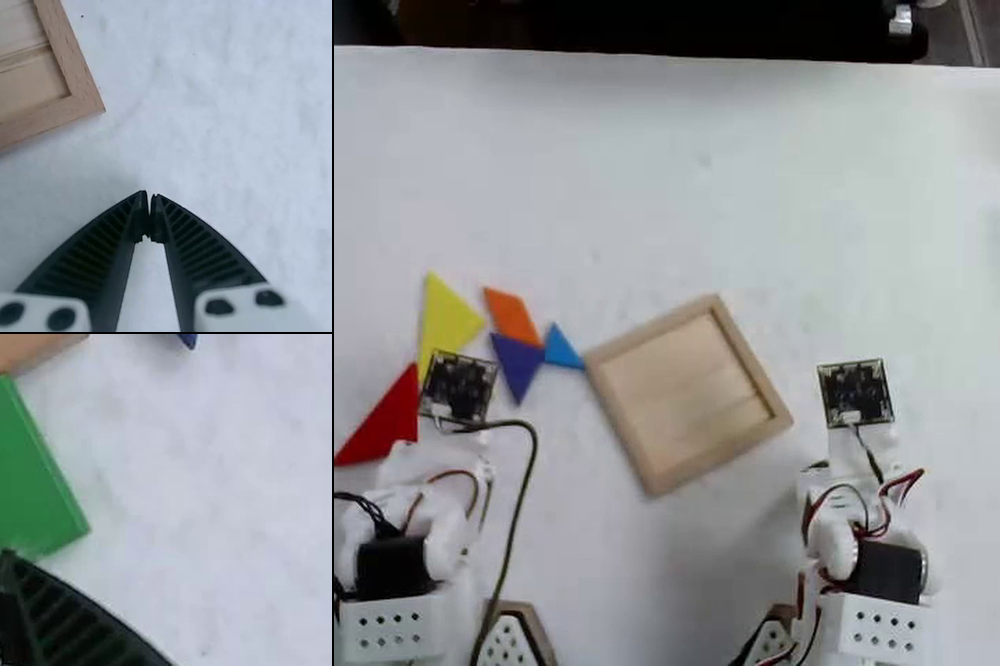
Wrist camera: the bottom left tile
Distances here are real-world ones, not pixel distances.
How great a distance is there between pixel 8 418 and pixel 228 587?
0.048m

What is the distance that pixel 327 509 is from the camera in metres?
0.131

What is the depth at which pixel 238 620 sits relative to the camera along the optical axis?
0.425 feet

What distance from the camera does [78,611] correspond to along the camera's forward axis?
4.16 inches

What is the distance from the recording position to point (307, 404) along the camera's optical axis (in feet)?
0.434

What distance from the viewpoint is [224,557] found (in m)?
0.130

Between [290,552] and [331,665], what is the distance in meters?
0.019

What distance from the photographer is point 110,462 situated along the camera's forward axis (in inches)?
5.19

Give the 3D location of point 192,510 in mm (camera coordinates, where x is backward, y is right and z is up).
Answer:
(-131, 5, -2)

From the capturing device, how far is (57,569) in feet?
0.429

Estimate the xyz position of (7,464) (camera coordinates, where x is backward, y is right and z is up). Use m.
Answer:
(-0.121, -0.027, 0.006)

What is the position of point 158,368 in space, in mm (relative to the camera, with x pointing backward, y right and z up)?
(-133, -1, 24)

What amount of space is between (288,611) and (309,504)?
0.061 ft

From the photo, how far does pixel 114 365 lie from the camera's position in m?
0.133

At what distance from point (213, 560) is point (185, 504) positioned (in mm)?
11

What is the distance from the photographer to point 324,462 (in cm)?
13.2

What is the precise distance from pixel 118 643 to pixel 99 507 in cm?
3.6
